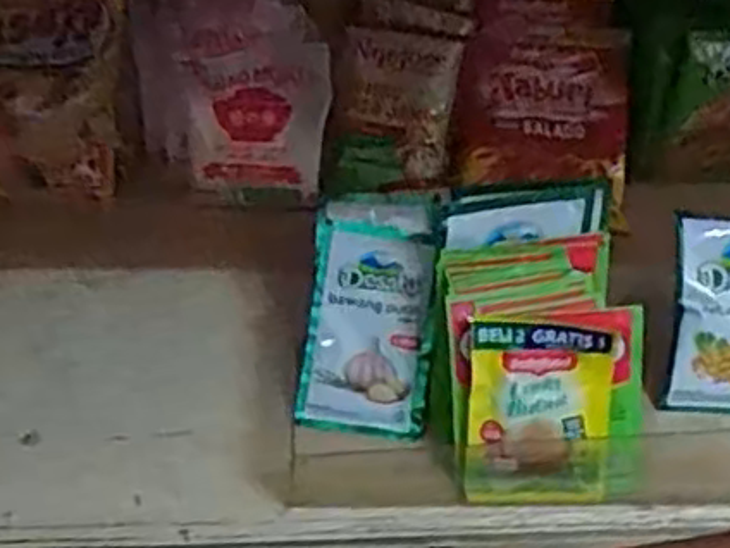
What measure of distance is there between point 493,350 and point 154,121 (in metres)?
0.297

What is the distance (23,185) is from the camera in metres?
0.634

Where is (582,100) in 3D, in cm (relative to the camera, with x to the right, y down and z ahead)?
(14.7, -11.6, 65.8)

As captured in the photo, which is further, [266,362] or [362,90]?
[362,90]

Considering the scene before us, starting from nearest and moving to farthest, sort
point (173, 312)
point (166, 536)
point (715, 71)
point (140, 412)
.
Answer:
point (166, 536), point (140, 412), point (173, 312), point (715, 71)

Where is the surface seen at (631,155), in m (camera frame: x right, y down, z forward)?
(0.182, -0.081, 0.668)

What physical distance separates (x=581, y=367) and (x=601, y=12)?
0.310 metres

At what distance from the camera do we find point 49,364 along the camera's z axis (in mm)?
526

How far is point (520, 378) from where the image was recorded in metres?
0.469

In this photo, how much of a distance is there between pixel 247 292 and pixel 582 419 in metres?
0.212

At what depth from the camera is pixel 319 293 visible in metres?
0.509

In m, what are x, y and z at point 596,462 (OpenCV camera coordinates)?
(0.114, 0.092, 0.480)

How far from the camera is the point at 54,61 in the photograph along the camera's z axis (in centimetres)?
62.9

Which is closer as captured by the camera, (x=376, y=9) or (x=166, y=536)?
(x=166, y=536)

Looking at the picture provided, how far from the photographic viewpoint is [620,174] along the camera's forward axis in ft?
2.125

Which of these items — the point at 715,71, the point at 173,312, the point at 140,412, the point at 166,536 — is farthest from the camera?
the point at 715,71

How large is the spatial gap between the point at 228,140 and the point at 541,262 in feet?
0.760

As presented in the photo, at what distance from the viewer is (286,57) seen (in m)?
0.593

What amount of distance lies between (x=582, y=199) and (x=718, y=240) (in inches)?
3.51

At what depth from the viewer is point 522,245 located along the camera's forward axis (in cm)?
48.5

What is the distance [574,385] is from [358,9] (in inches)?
12.44

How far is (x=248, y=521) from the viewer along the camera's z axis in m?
0.460

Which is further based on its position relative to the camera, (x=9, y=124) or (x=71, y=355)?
(x=9, y=124)
